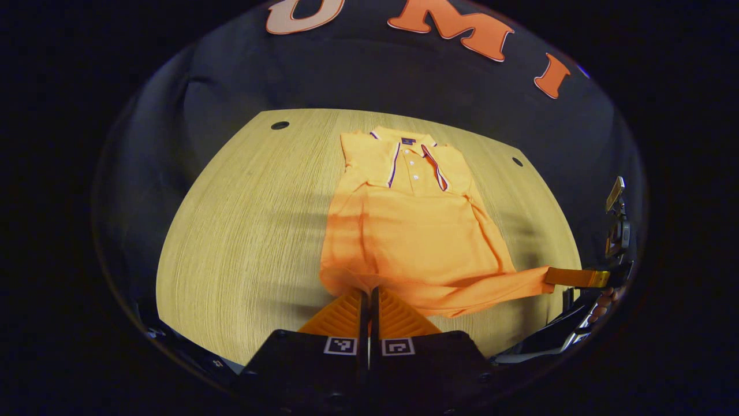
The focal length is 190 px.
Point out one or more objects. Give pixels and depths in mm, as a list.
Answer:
- wooden table (242, 231): 255 mm
- orange polo shirt (415, 231): 288 mm

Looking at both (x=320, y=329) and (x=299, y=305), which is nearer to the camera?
(x=320, y=329)

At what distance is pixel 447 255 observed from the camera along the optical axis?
0.266 meters

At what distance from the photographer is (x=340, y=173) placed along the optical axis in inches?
14.10

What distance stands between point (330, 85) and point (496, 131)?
2.184 feet

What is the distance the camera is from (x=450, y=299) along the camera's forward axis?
0.582 ft

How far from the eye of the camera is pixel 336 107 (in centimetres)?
55.4

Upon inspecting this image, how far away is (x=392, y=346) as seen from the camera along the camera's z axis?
0.062 m

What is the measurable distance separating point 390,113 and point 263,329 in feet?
2.431

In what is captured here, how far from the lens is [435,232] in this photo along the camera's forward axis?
291 mm

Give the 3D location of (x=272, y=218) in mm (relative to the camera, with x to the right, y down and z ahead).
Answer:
(-162, 11, 279)

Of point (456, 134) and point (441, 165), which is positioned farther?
point (456, 134)

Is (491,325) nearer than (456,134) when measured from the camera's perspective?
Yes

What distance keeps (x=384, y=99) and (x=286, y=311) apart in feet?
2.245

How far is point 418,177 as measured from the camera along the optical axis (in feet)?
1.223

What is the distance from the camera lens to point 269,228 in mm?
267

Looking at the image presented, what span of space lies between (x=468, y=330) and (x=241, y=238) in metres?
0.392

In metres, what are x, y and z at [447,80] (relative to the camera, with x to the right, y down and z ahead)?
(0.248, -0.480, 0.404)
